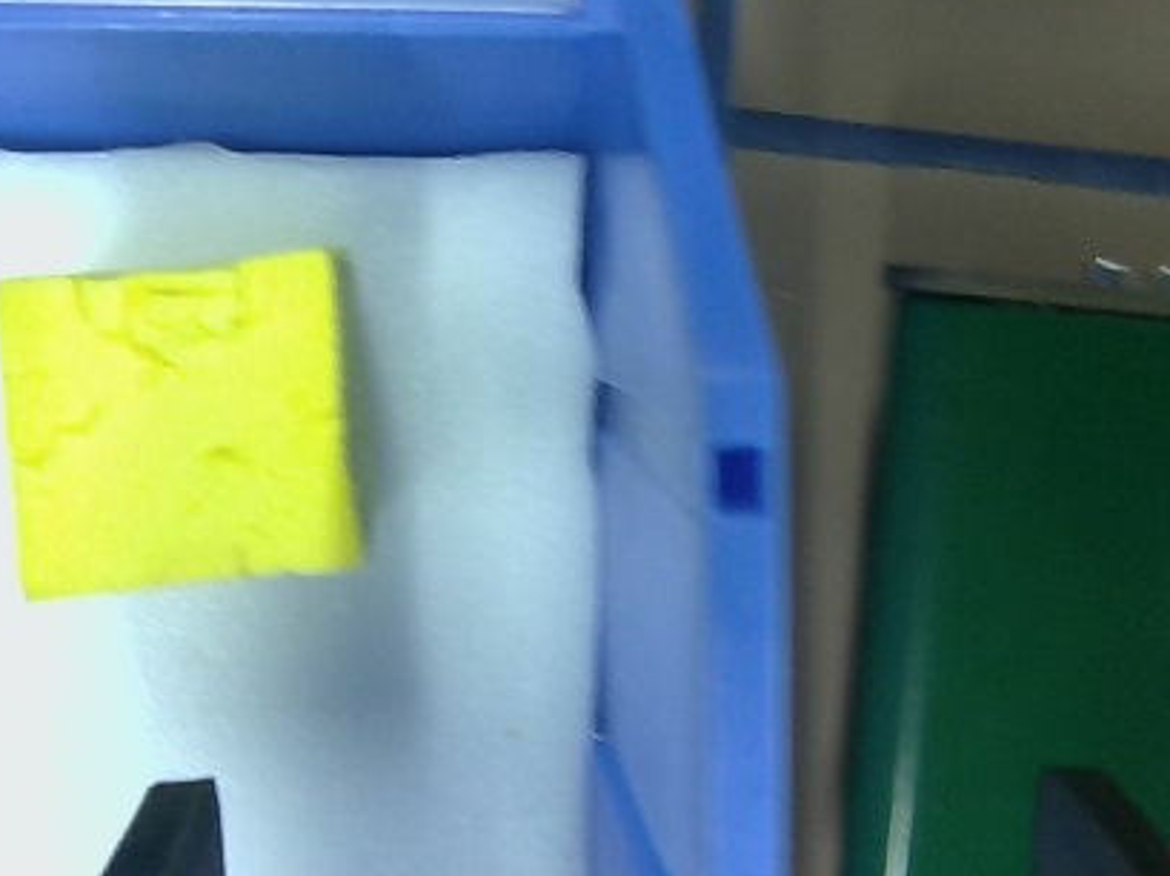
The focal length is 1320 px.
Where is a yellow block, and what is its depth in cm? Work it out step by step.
Pixel: (173, 399)
Edges: (8, 440), (341, 409)
Size in the image = √((341 - 8)² + (440 - 409)²) = 334 px
True size ≈ 5.9 cm
Depth = focal length × true size / size in the image = 1320 × 5.9 / 334 = 23.3 cm
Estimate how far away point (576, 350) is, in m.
0.297
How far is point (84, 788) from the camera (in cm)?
29.4
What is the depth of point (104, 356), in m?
0.235
